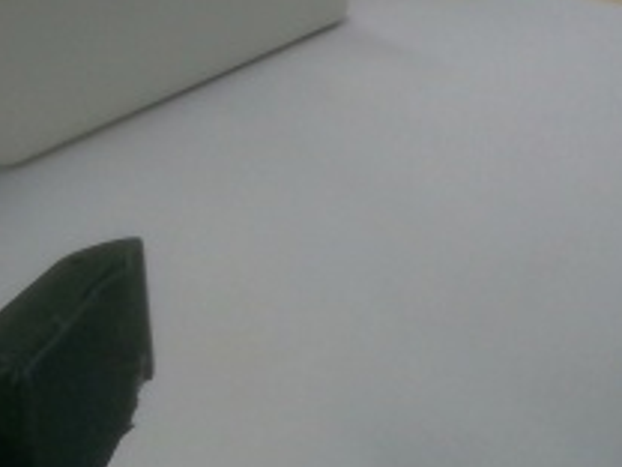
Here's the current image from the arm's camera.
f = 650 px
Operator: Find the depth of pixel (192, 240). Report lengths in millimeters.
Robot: The depth is 297 mm.
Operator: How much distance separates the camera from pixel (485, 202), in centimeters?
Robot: Its depth is about 28.6 cm.
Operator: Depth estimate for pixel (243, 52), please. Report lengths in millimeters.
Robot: 418 mm or so.
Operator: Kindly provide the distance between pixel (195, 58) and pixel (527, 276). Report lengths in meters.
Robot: Around 0.250 m.
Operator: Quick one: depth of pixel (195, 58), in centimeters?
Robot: Depth: 40.1 cm.
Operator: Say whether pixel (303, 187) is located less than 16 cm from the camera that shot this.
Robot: no
